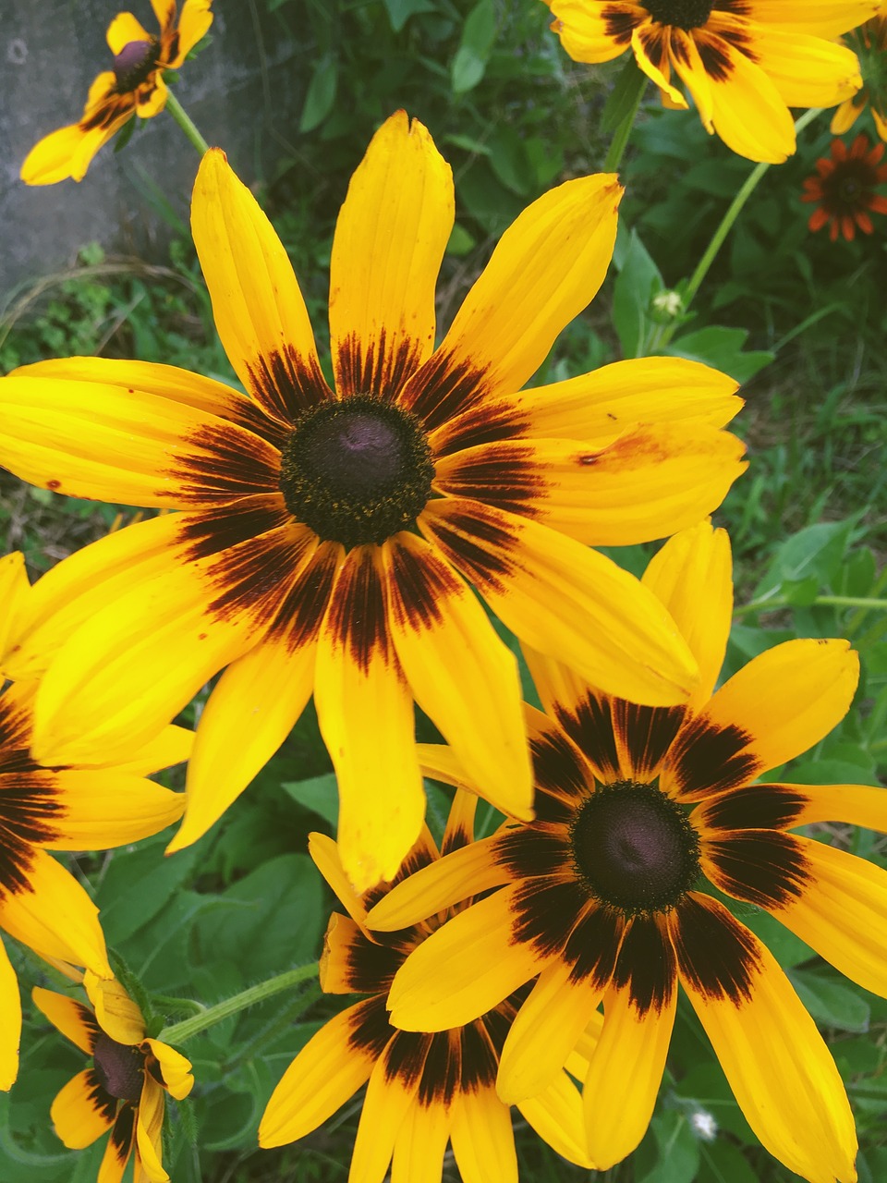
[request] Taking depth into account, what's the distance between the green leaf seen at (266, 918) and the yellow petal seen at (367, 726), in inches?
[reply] 4.6 inches
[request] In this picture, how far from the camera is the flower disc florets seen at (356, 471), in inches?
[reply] 7.0 inches or so.
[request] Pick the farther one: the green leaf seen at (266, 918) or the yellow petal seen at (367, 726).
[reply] The green leaf, it's more distant.
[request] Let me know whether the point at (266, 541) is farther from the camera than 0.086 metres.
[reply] Yes
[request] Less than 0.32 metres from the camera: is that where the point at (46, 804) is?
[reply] Yes
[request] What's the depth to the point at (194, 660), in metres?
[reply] 0.170 metres, roughly.
